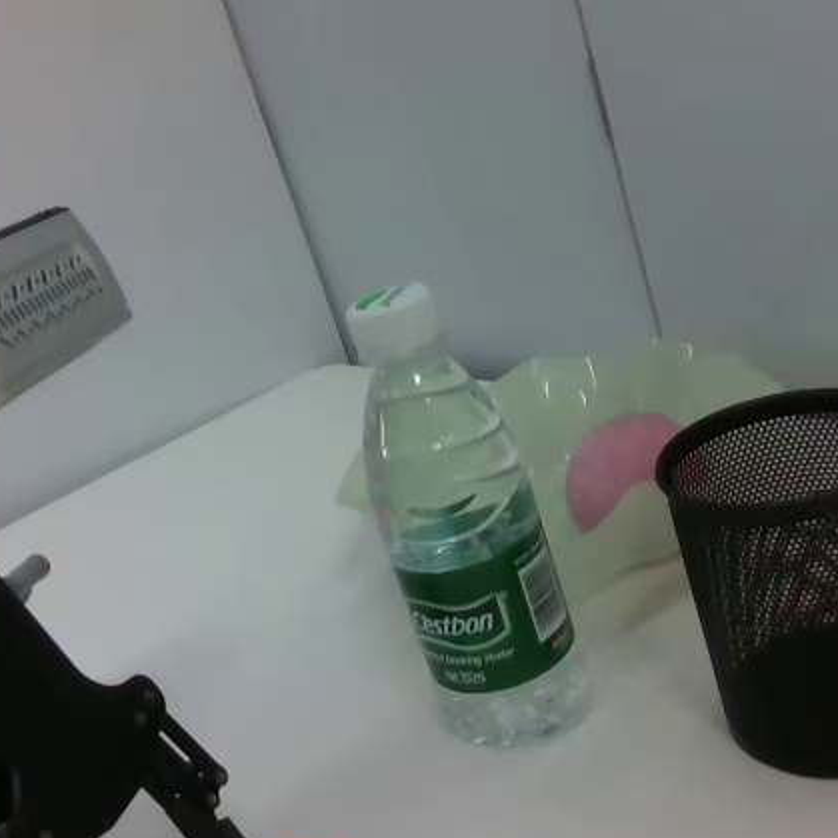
**What is the maximum extent of the bottle? I need it in inches.**
7.1

**Compared to 1 in, is the bottle wider? True or false?**
true

**Give me the width of the white cap seen at (393, 323), please. I need it in inches.**
1.2

**Depth to the bottle, please. I need it in inches.**
17.0

